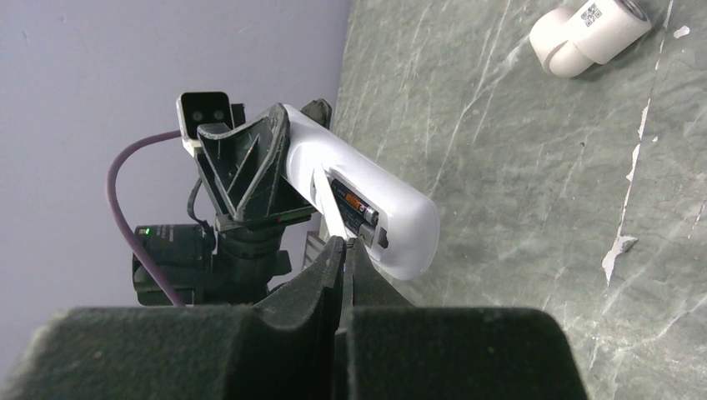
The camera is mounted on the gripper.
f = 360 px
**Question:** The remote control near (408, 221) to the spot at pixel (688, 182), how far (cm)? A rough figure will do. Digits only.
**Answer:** 16

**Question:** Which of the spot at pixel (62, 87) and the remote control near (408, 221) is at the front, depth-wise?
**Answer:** remote control near (408, 221)

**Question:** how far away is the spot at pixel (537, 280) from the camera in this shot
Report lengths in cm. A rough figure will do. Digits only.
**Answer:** 27

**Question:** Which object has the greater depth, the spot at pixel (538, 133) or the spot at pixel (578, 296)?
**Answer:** spot at pixel (538, 133)

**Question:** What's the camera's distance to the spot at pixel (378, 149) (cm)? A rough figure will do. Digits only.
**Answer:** 51

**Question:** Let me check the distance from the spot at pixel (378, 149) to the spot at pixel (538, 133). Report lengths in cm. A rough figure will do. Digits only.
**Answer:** 25

